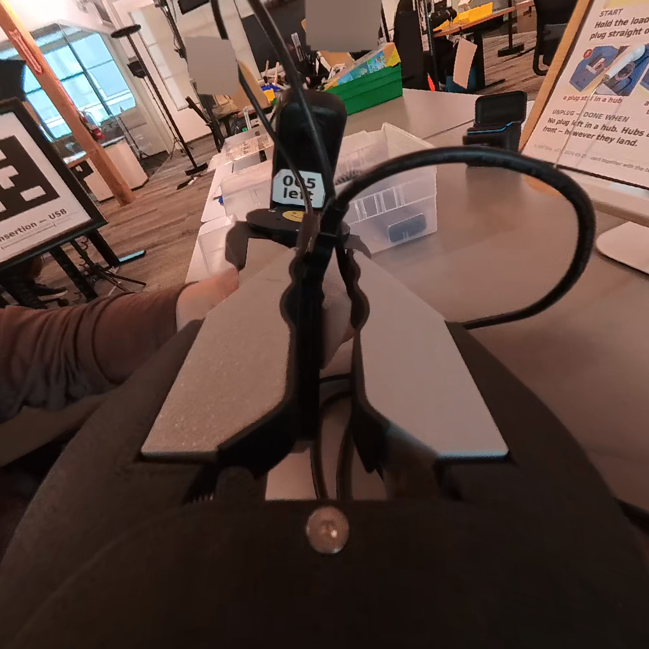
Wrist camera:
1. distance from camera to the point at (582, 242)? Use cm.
It's about 12.1 centimetres away.
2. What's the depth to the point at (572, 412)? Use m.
It's about 0.230 metres away.
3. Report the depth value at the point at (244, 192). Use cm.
I'd say 56.2 centimetres.
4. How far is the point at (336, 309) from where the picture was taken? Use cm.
Somewhere near 16.2 centimetres.
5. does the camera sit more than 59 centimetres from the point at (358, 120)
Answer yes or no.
yes
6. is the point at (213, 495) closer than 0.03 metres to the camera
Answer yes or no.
no
